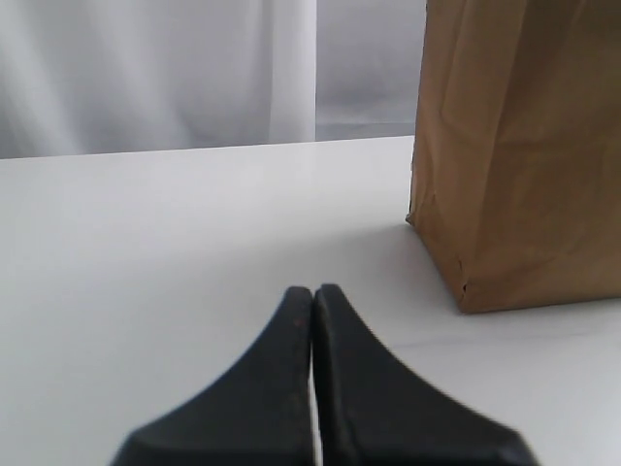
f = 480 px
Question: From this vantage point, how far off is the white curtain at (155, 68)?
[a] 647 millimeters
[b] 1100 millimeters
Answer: a

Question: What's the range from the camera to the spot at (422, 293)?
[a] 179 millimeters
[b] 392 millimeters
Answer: b

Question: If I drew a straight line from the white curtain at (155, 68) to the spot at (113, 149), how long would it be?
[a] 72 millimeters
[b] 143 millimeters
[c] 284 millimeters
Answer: b

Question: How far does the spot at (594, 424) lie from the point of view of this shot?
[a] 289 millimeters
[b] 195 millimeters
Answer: a

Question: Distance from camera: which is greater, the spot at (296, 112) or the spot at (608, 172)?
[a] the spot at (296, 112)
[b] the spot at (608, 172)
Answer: a

